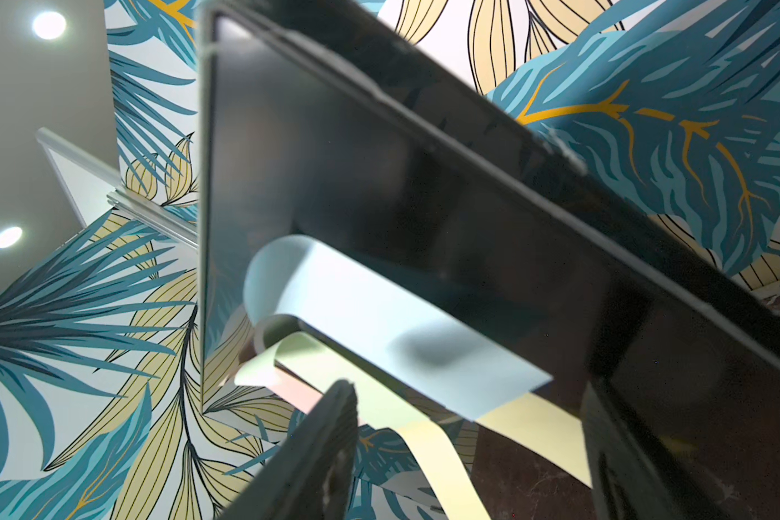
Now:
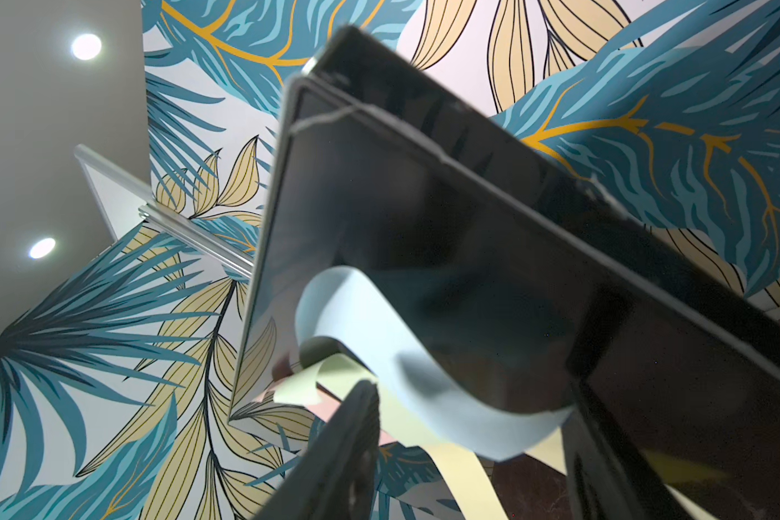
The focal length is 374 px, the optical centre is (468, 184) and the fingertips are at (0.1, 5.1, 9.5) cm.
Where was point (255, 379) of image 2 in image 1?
[226, 366]
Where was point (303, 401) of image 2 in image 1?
[264, 381]
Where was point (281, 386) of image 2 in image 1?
[243, 368]
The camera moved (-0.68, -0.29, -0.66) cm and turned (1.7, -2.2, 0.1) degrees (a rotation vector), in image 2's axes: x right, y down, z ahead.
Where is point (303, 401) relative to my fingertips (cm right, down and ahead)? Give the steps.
In image 1: (264, 381)
Lens distortion: small
With the camera's turn undone = (264, 381) rotated by (-1.7, 2.2, -0.1) degrees = (280, 392)
Shift in x = 280 - 303 = -23 px
Pixels from centre = 280 - 468 = -188 px
Depth = (focal length · move right - pixels from centre · move ahead) / shift = (374 · (-0.68) - (-188) · (-0.66)) / (-23) = (-254.32 - 124.08) / (-23) = -378.4 / (-23) = 16.5 cm
Right of the camera ≈ -7.2 cm
Down from the camera ≈ 9.0 cm
Offset = (right, down, depth) - fingertips = (-7.2, 9.0, 16.5) - (0.1, 5.1, 9.5) = (-7.3, 3.9, 7.0) cm
Between the fingers? no
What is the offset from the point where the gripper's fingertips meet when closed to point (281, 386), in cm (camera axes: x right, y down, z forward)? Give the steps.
In image 1: (243, 368)
Lens distortion: small
With the camera's turn undone = (243, 368) rotated by (-1.7, 2.2, -0.1) degrees = (259, 378)
Shift in x = 259 - 281 = -22 px
Pixels from centre = 259 - 468 = -209 px
Depth = (focal length · move right - pixels from centre · move ahead) / shift = (374 · (-0.68) - (-209) · (-0.66)) / (-22) = (-254.32 - 137.94) / (-22) = -392.26 / (-22) = 17.8 cm
Right of the camera ≈ -8.9 cm
Down from the camera ≈ 9.0 cm
Offset = (right, down, depth) - fingertips = (-8.9, 9.0, 17.8) - (0.1, 5.1, 9.5) = (-9.0, 3.9, 8.3) cm
Between the fingers? no
